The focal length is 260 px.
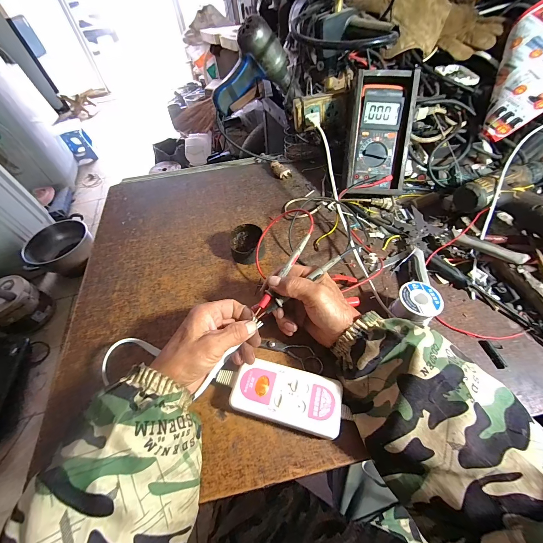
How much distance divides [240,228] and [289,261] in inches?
5.88

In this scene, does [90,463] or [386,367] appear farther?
[386,367]

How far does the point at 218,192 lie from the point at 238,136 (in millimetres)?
1501

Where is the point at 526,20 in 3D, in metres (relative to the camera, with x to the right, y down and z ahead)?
(0.500, -0.492, 0.507)

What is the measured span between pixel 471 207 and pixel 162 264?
0.52 m

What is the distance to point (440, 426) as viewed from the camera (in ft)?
0.77

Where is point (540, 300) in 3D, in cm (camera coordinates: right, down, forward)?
(36.8, 3.9, 35.6)

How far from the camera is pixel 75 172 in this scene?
206.5cm

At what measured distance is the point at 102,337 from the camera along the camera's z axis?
367mm

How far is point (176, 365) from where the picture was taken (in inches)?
10.35

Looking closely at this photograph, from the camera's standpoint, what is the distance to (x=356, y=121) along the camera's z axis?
46.3 cm

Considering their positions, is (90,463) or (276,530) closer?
(90,463)

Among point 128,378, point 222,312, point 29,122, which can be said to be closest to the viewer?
point 128,378

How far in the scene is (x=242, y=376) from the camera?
1.013ft

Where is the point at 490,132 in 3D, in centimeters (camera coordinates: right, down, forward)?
(41.9, -26.6, 49.6)

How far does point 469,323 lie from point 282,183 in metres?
0.42

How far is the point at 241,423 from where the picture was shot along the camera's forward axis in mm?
301

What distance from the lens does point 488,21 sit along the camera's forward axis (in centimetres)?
57.2

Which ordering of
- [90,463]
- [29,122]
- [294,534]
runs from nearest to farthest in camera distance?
[90,463]
[294,534]
[29,122]

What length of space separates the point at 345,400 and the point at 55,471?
10.72 inches

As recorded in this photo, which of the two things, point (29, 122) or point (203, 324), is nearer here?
point (203, 324)

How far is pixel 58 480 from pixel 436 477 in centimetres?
32.3

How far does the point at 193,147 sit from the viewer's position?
73.54 inches
